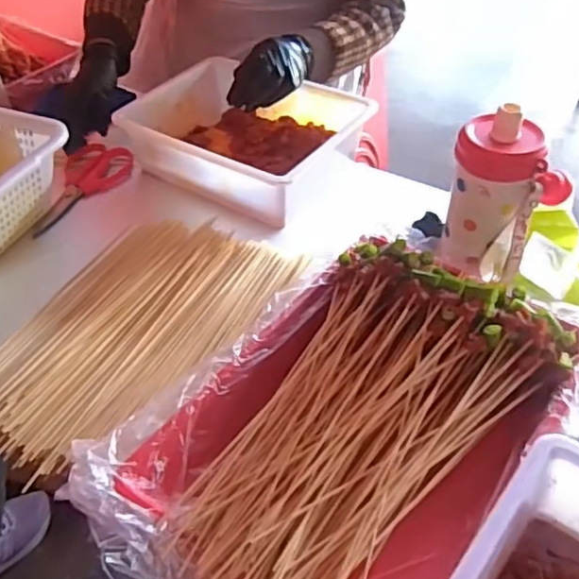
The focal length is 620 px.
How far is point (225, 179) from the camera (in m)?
0.866
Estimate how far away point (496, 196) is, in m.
0.584
